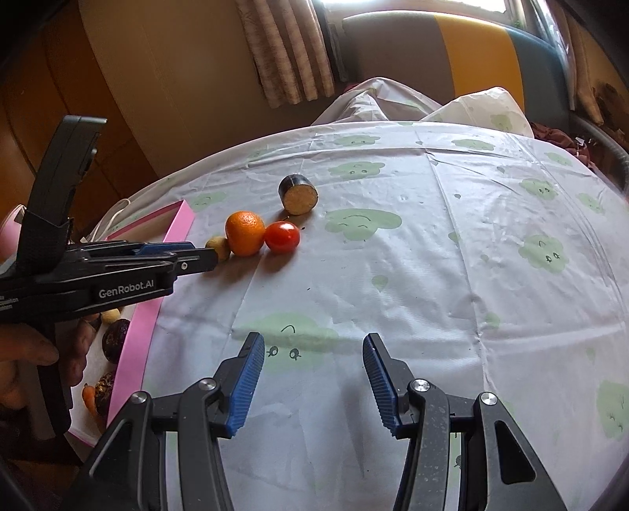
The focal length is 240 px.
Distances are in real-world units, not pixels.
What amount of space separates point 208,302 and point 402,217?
18.5 cm

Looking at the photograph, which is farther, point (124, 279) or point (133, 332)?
point (133, 332)

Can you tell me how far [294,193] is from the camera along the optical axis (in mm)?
219

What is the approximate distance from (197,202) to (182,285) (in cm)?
16.8

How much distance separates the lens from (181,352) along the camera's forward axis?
16.4 centimetres

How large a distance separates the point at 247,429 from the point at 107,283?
0.363 feet

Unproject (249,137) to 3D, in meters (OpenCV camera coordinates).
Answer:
(-0.352, -0.769, 1.170)

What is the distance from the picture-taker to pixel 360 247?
0.623ft

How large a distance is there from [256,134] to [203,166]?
0.956 m

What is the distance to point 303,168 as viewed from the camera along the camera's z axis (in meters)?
0.300

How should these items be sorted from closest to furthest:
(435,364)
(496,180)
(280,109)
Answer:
(435,364)
(496,180)
(280,109)

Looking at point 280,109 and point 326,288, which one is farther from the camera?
point 280,109

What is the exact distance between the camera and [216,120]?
1095 millimetres

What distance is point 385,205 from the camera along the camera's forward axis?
0.215m

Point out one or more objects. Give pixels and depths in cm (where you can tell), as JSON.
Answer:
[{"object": "small carrot", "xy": [89, 397]}, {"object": "pink tray", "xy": [138, 330], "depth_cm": 16.1}]

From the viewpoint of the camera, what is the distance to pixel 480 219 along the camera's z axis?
0.176m

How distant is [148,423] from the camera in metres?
0.053

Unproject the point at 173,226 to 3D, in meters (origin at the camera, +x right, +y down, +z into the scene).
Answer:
(-0.159, -0.055, 0.240)
